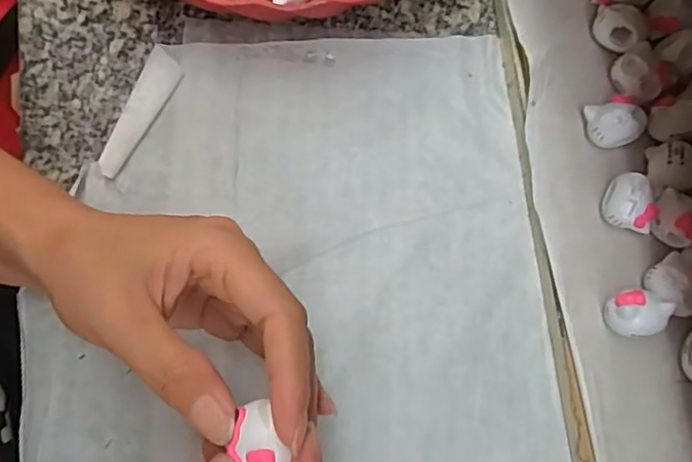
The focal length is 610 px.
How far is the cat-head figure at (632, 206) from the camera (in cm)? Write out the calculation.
Opposite edges: (635, 172), (635, 232)
Physical size ≈ 2.7 cm
Size in the image = 232 - 172 = 60 px
Depth = focal length * physical size / size in the image = 610 * 2.7 / 60 = 27.4 cm
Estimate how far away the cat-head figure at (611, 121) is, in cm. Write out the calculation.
Opposite edges: (583, 119), (647, 119)
Physical size ≈ 3.0 cm
Size in the image = 647 - 583 = 64 px
Depth = focal length * physical size / size in the image = 610 * 3.0 / 64 = 28.6 cm
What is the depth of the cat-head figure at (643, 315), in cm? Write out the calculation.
Opposite edges: (602, 309), (675, 309)
Physical size ≈ 3.2 cm
Size in the image = 675 - 602 = 73 px
Depth = focal length * physical size / size in the image = 610 * 3.2 / 73 = 26.7 cm
